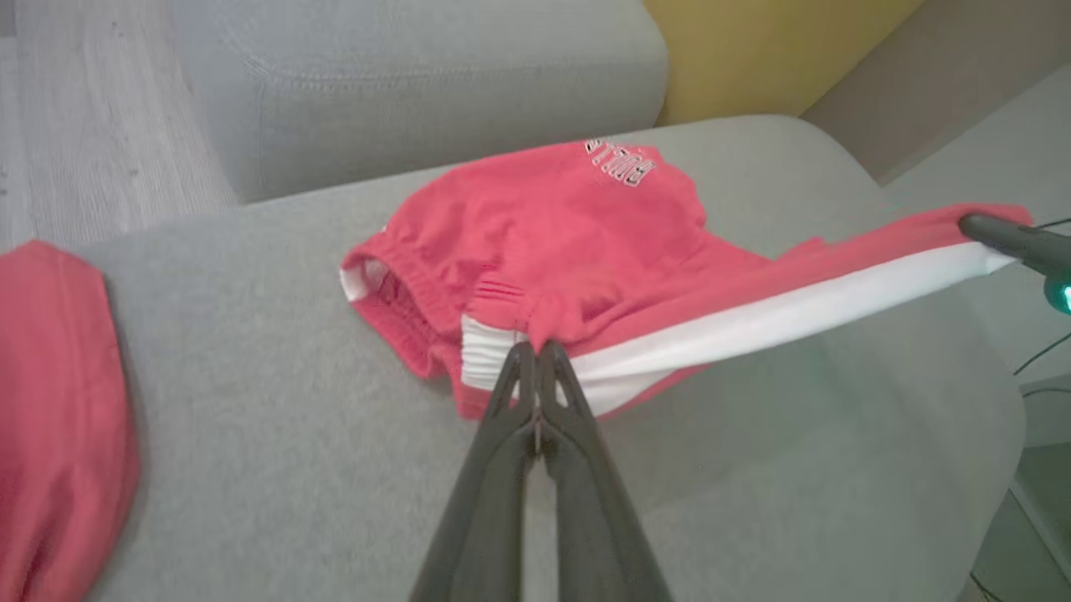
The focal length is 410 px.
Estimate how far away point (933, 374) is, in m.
0.385
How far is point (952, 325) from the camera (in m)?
0.440
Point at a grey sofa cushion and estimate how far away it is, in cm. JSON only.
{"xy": [362, 89], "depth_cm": 37.1}
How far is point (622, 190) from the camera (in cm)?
30.2
